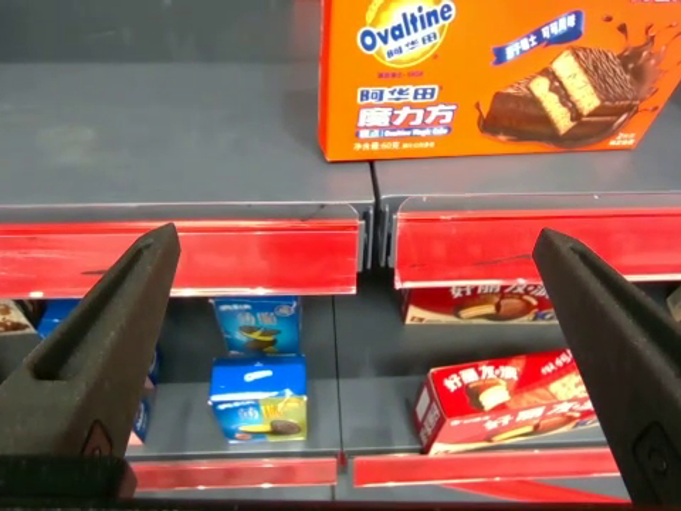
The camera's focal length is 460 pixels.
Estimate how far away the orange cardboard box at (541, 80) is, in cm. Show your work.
Real span ≈ 17.5 cm
Endpoints: (321, 80), (680, 80)
Span in pixels = 680 - 321 = 359 px
Depth = focal length × real span / span in pixels = 460 × 17.5 / 359 = 22.4 cm
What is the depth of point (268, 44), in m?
0.326
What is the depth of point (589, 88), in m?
0.223
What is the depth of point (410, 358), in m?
0.610
